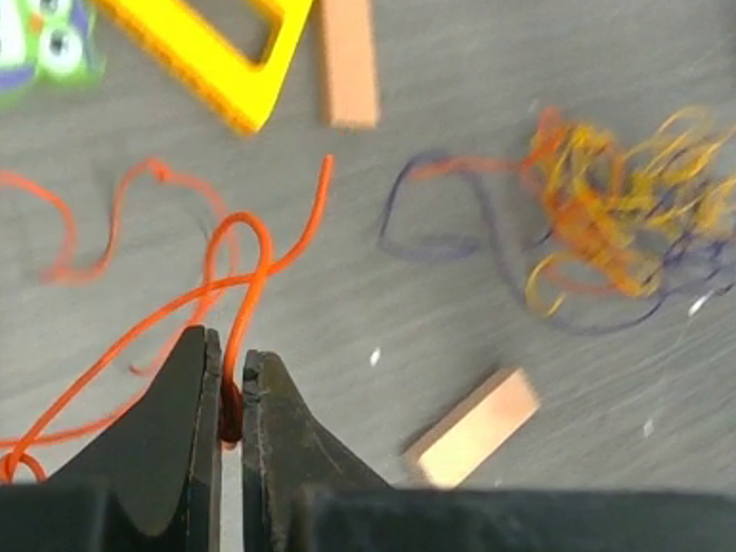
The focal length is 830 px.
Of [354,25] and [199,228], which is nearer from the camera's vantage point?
[199,228]

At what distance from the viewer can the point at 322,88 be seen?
0.402 m

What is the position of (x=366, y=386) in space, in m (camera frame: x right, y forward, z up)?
(-0.002, 0.403, -0.053)

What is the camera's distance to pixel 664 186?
52.0cm

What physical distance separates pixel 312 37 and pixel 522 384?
0.670 ft

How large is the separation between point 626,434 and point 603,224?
0.391 feet

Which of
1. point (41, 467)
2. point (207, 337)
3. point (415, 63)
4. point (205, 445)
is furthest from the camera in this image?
point (415, 63)

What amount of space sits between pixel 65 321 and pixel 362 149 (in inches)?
6.64

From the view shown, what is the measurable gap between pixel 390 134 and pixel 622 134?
0.534 feet

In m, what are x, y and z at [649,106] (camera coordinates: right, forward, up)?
(0.167, 0.523, 0.103)

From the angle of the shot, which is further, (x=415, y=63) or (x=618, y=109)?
(x=618, y=109)

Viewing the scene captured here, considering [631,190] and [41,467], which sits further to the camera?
[631,190]

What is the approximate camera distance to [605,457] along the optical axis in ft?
1.576

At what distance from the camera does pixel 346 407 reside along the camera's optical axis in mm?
396

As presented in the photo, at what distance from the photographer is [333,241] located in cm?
40.0

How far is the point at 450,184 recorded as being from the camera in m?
0.440

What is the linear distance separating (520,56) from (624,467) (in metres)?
0.237

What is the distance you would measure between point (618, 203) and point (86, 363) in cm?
31.9

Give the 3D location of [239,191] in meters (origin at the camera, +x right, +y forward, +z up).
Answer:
(-0.059, 0.376, 0.039)

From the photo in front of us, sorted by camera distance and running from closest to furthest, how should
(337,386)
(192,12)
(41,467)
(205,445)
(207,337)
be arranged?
(205,445)
(207,337)
(41,467)
(192,12)
(337,386)

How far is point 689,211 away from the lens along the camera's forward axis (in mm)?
528

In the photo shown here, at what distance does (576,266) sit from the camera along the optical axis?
1.579ft

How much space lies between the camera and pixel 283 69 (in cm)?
37.5
